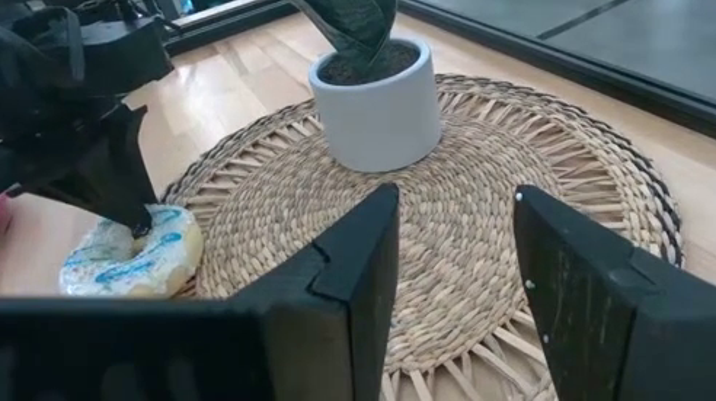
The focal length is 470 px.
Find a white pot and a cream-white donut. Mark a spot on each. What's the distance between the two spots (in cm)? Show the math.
White pot: at (379, 116), depth ~ 34.1 cm
Cream-white donut: at (117, 265), depth ~ 28.4 cm
Gap across the image ~ 18.3 cm
Depth gap = 34.1 - 28.4 = 5.7 cm
Total distance = sqrt(gap across the image**2 + depth gap**2) = sqrt(18.3**2 + 5.7**2) = 19.2 cm
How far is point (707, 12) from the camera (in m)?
2.157
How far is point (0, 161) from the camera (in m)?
0.233
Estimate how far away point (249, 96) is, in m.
0.528
